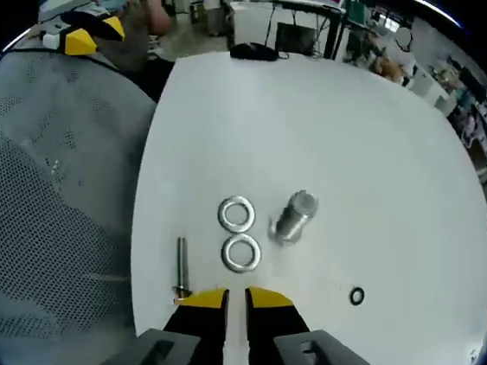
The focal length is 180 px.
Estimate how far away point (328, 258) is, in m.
0.16
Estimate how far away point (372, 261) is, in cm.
14.8
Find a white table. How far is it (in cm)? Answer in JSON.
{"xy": [304, 113], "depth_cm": 23.2}
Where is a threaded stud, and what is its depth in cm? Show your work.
Pixel: (293, 217)
Edges: (283, 209), (304, 225)
Span in the image = √((304 − 283)² + (225 − 209)²) = 26 px
Physical span ≈ 1.8 cm
Distance = focal length × physical span / span in the image = 180 × 1.8 / 26 = 12.5 cm
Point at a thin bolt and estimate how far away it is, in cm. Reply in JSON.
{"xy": [182, 270], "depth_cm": 16.1}
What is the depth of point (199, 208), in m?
0.19
